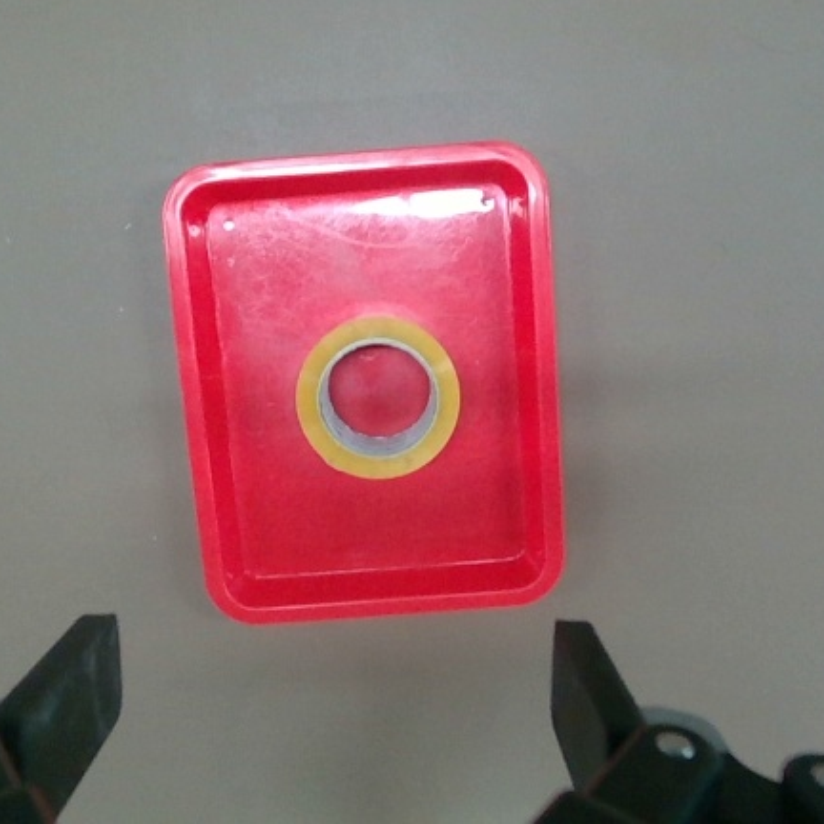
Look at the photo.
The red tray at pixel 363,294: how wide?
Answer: 0.262 meters.
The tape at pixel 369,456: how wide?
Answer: 0.110 meters.
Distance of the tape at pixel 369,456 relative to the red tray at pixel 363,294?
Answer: 0.119 meters.
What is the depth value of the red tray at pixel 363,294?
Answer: 0.539 meters.
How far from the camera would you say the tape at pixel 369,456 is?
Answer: 0.505 meters.
